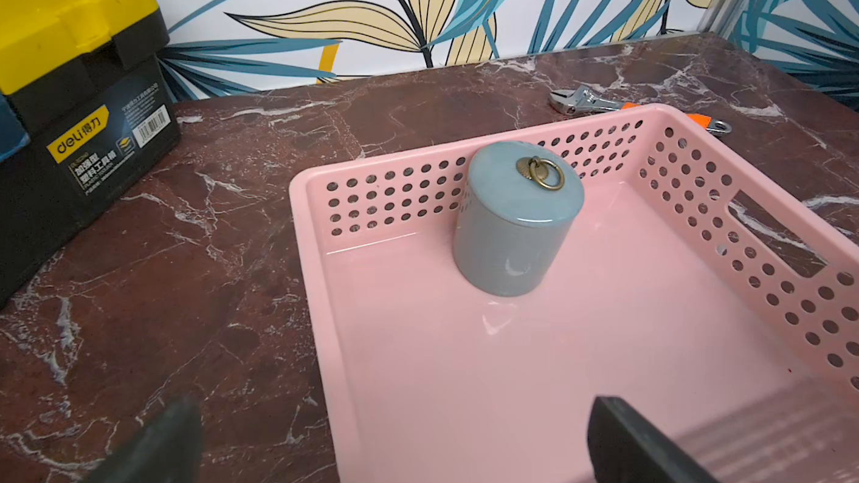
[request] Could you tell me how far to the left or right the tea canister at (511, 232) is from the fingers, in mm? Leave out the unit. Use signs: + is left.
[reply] -77
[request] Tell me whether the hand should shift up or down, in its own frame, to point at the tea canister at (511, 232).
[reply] down
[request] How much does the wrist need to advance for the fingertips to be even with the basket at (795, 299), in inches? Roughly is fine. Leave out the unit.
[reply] 6
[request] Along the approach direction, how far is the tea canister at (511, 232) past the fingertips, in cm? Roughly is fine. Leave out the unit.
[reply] 16
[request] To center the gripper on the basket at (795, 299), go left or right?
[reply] right
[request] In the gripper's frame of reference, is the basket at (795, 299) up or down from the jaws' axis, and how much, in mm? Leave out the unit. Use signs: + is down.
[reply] 111
